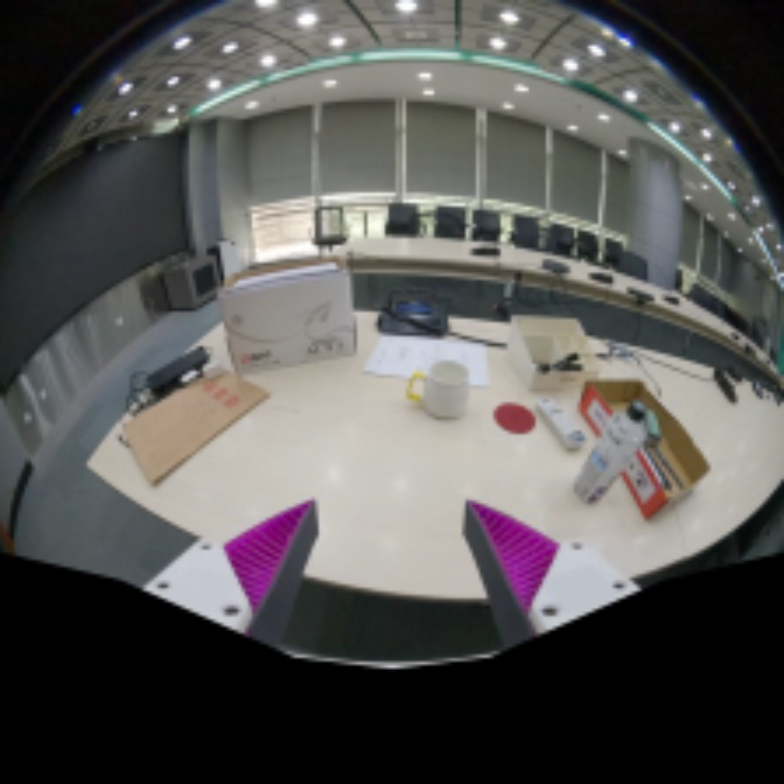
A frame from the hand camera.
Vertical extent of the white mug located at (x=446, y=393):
8.4 cm.
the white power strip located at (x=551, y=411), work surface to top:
2.5 cm.
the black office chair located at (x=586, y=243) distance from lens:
432.2 cm.
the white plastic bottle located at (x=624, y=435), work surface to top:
16.9 cm.
